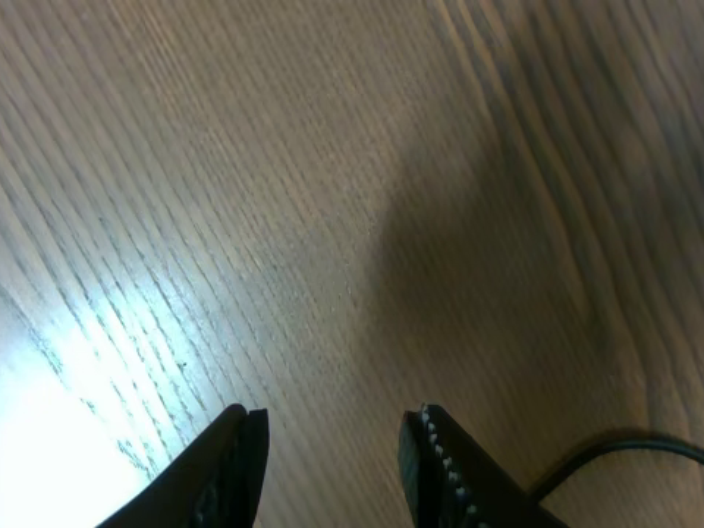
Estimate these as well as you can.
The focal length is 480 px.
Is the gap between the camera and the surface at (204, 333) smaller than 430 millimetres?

Yes

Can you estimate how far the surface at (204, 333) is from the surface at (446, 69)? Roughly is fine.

139 millimetres

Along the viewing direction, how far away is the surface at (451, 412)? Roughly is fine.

196 millimetres or so.

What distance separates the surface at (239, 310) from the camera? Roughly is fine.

I'd say 184 millimetres.

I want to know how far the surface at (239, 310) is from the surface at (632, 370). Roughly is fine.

Approximately 165 millimetres.

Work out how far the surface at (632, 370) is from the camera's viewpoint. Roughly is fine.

Estimated at 203 millimetres.

